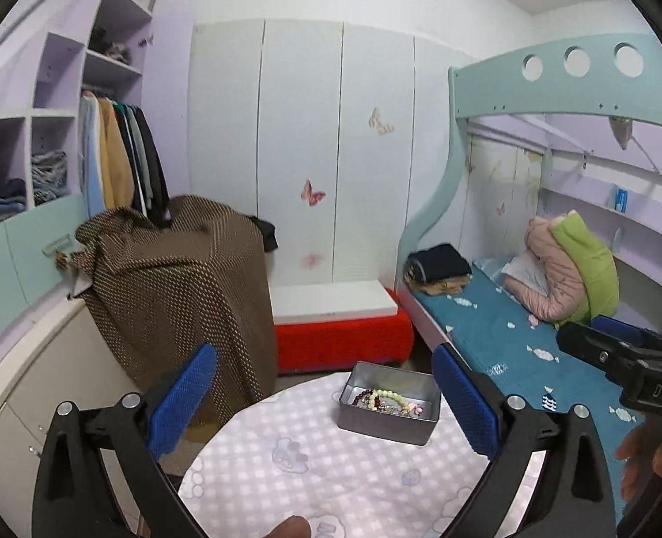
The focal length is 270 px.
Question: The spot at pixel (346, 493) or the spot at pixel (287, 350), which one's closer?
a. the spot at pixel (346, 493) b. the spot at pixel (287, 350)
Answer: a.

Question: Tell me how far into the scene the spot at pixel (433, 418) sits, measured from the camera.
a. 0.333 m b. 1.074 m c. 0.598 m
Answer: a.

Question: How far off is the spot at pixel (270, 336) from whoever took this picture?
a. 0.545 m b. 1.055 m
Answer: b.

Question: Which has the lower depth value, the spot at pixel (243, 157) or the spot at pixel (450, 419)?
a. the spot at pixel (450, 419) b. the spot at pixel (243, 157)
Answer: a.

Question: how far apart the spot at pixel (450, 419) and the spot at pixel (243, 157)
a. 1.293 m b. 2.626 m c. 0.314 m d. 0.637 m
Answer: a.

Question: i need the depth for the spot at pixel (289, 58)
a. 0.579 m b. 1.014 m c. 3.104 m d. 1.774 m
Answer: b.

